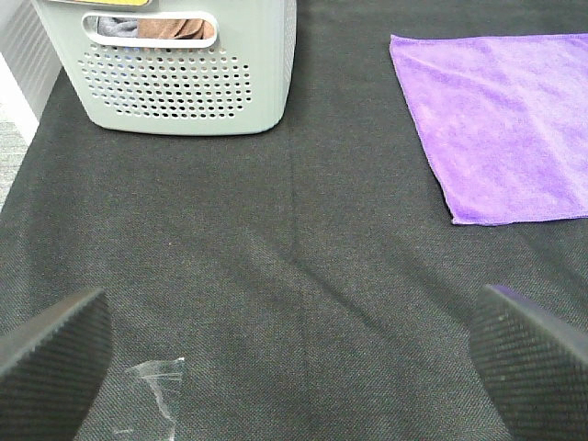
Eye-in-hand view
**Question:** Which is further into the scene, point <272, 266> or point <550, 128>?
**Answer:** point <550, 128>

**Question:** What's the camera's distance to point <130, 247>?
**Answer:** I'd estimate 16.8 inches.

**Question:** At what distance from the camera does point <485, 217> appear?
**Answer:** It's about 17.8 inches away.

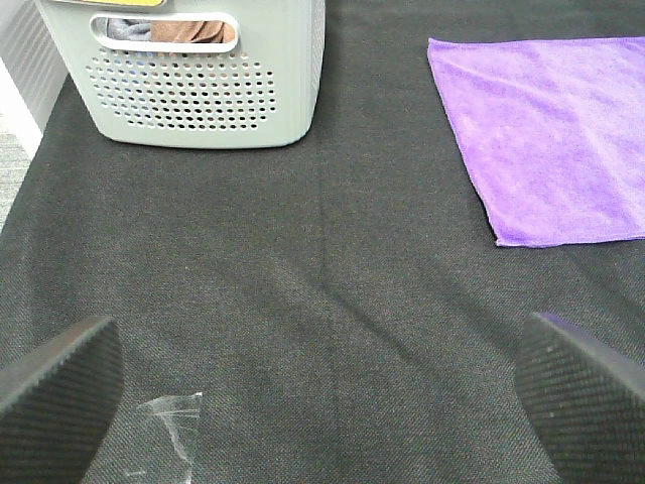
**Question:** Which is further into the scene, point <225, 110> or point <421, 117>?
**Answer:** point <421, 117>

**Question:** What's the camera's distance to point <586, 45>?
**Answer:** I'd estimate 25.8 inches.

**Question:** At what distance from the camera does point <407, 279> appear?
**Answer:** It's about 16.7 inches away.

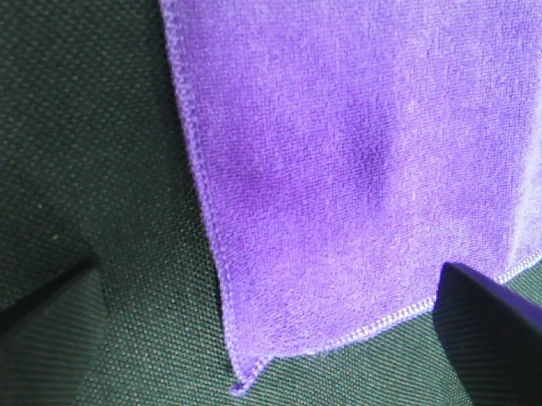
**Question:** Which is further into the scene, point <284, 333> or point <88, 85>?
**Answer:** point <284, 333>

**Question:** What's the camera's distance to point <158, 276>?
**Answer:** I'd estimate 4.9 inches.

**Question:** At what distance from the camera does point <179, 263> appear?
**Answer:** It's about 5.0 inches away.

